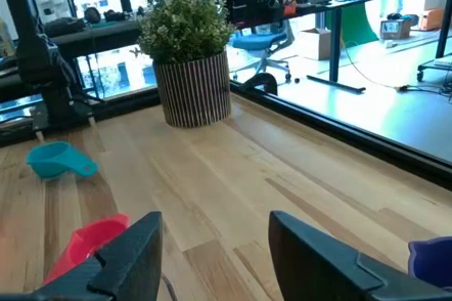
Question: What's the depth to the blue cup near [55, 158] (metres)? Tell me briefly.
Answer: 0.490m.

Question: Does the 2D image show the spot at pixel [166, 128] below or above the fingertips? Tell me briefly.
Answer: The spot at pixel [166, 128] appears above the fingertips in the 2D image.

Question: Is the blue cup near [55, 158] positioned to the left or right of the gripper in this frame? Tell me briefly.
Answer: Left!

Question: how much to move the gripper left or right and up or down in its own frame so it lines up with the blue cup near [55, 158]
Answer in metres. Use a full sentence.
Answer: It's 0.208m to the left and 0.102m down in the gripper's frame.

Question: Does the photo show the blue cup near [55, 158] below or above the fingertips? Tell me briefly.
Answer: In the photo, the blue cup near [55, 158] is above the fingertips.

